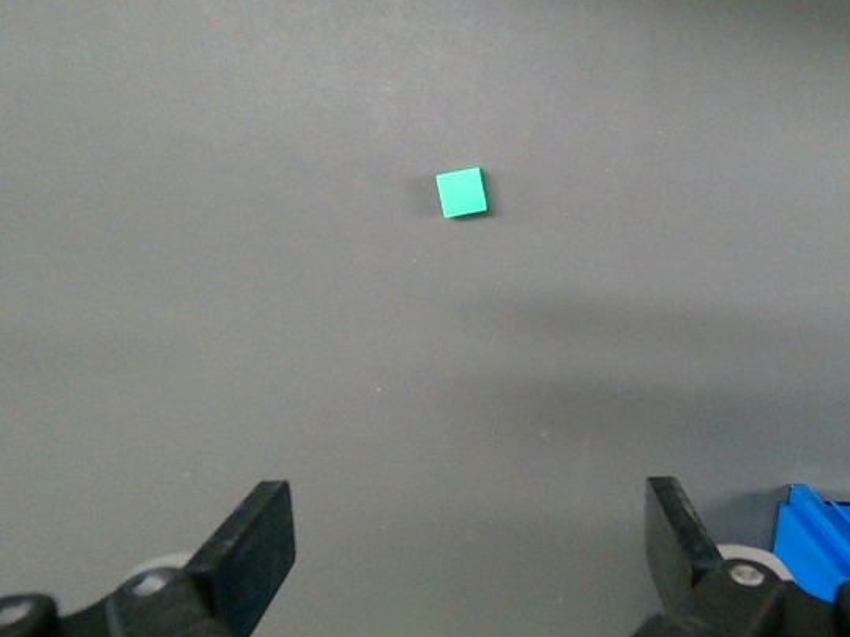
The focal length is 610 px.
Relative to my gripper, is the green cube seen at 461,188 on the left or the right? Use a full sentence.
Relative to my fingers, the green cube seen at 461,188 is on my left.
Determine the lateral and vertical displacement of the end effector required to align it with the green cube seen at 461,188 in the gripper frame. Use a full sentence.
The sideways and vertical offset from the gripper's axis to the green cube seen at 461,188 is 3.1cm left and 11.5cm up.
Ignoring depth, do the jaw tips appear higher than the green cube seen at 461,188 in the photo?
No.
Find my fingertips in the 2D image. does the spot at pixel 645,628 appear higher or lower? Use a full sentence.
In the 2D image, the spot at pixel 645,628 appears lower than the fingertips.
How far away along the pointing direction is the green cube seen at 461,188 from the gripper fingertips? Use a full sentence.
Ignoring sideways offset, the green cube seen at 461,188 is ahead of the fingertips along the approach axis by 35.9cm.
